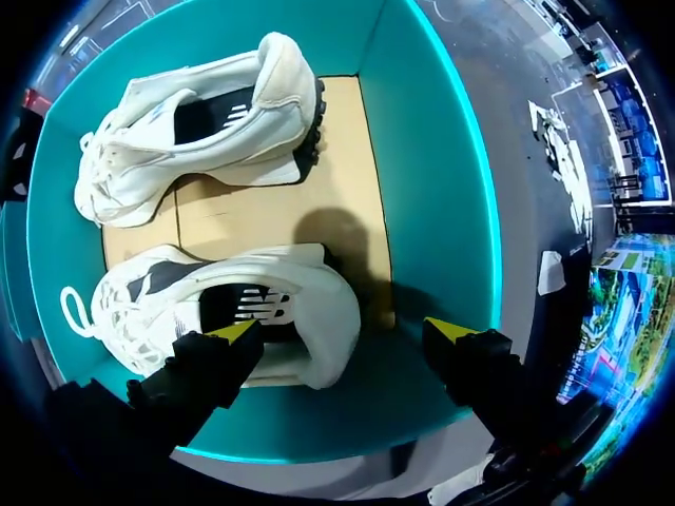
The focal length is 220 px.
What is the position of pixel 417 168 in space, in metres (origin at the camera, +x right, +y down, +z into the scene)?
(0.050, -0.050, 0.138)

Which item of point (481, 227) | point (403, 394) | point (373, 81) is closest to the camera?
point (481, 227)

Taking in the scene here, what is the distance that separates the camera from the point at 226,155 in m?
0.116

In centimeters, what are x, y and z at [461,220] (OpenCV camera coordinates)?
(6.1, -1.1, 10.2)

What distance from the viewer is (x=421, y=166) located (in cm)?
13.1

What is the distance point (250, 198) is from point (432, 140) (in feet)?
0.530

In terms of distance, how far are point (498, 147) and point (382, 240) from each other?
0.236 metres

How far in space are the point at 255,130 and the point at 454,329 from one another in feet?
0.468

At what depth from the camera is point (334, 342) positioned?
86mm

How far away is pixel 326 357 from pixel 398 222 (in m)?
0.134

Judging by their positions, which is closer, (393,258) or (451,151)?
(451,151)

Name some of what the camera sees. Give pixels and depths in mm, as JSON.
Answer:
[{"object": "teal shoebox", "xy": [432, 158], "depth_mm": 116}]

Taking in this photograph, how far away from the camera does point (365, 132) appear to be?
0.209 metres

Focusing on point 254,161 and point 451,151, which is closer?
point 451,151

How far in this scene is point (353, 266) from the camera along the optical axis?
21.0 centimetres

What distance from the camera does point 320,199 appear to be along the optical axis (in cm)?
20.4

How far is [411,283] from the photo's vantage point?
174 mm

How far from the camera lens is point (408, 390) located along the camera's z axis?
0.391 feet
